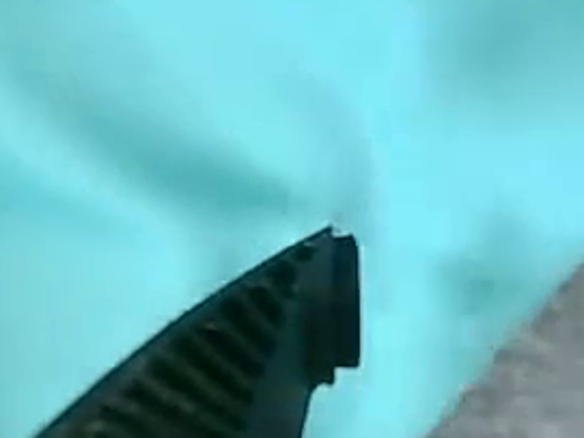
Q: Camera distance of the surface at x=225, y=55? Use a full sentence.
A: The surface at x=225, y=55 sits 0.166 m from the camera.
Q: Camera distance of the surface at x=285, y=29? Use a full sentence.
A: The surface at x=285, y=29 sits 0.162 m from the camera.
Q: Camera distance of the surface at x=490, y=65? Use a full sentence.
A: The surface at x=490, y=65 sits 0.157 m from the camera.
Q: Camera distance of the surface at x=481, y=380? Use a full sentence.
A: The surface at x=481, y=380 sits 0.184 m from the camera.
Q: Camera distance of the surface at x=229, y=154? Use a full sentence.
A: The surface at x=229, y=154 sits 0.173 m from the camera.
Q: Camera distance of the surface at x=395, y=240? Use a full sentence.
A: The surface at x=395, y=240 sits 0.174 m from the camera.
